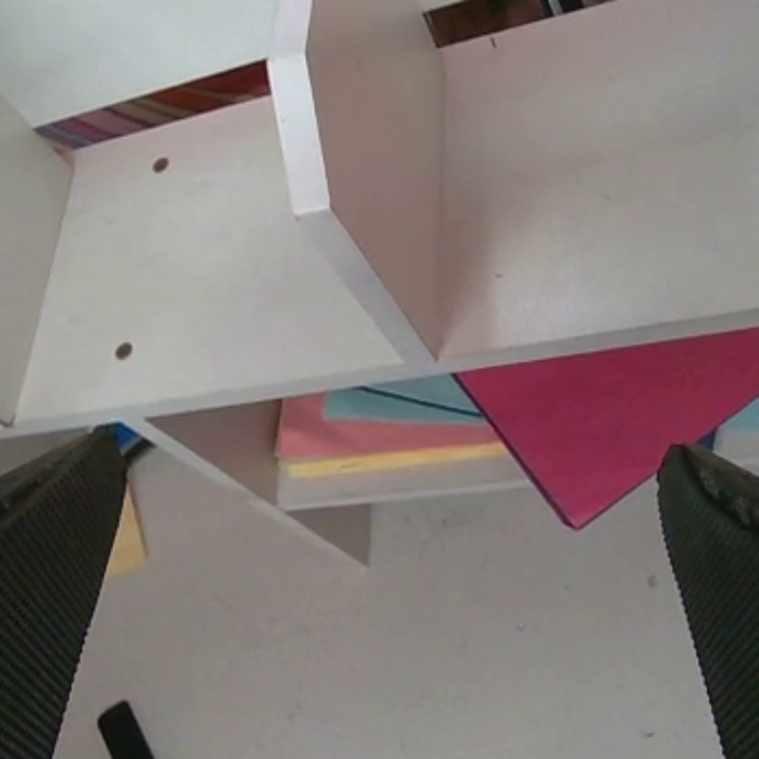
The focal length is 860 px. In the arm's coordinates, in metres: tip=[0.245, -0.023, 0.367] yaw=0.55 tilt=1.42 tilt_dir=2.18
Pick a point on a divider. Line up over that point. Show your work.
Divider: pixel (354, 66)
Where the gripper would land: (643, 723)
Gap right in the picture ≈ -0.022 m
Gap up in the picture ≈ 0.136 m
Picture right, in the arm's axes = (cos(yaw), sin(yaw)) = (cos(0.55), sin(0.55)) = (0.853, 0.523)
Picture up, in the arm's axes = (-sin(yaw), cos(yaw)) = (-0.523, 0.853)
Move = gap right × picture right + gap up × picture up = -0.022 × (0.853, 0.523) + 0.136 × (-0.523, 0.853) = (-0.090, 0.105) m
Goal = tip + move = (0.245, -0.023) + (-0.090, 0.105) = (0.155, 0.082) m
Length of the move = √((-0.090)² + 0.105²) = 0.138 m
Already lined up (within 0.02 m)? 0.138 ≥ 0.02, so no
